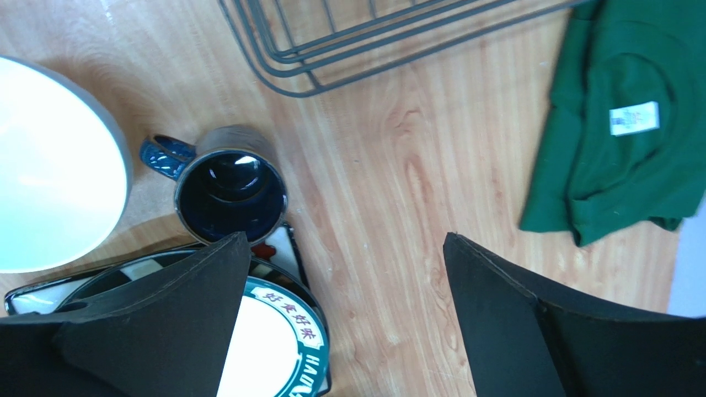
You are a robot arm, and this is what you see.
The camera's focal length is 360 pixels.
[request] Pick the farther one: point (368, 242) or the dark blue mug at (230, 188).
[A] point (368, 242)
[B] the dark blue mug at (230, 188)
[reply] [A]
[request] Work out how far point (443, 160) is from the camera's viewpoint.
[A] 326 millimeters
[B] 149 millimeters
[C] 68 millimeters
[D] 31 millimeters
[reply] [A]
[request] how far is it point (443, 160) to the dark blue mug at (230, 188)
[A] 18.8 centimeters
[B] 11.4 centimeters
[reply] [A]
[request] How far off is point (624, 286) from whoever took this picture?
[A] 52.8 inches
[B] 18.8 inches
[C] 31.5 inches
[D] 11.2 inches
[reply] [B]
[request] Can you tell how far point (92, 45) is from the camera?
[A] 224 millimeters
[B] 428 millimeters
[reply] [A]
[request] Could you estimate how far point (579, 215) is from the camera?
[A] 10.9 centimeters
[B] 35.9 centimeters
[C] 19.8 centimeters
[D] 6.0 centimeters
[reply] [B]
